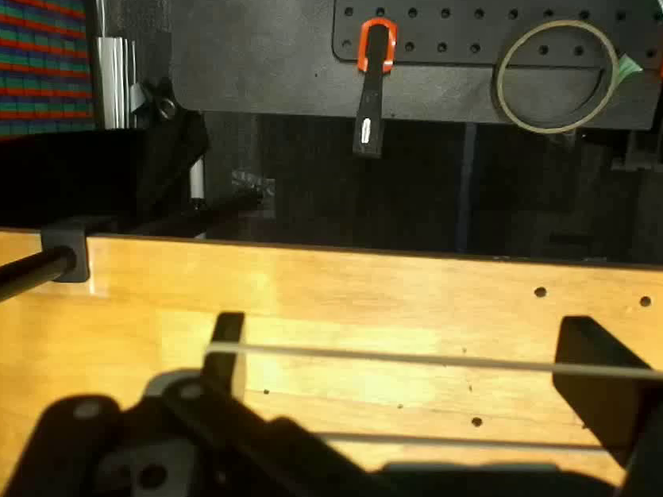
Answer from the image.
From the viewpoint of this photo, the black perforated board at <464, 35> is 21.8 in away.
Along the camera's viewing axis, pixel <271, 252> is 21.8 in out.
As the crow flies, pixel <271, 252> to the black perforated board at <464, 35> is 10.6 in.
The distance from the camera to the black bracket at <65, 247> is 22.7 in.
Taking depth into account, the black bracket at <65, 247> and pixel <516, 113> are 18.2 in apart.
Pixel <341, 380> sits 22.5 in from the camera.
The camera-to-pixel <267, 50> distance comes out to 23.7 in.
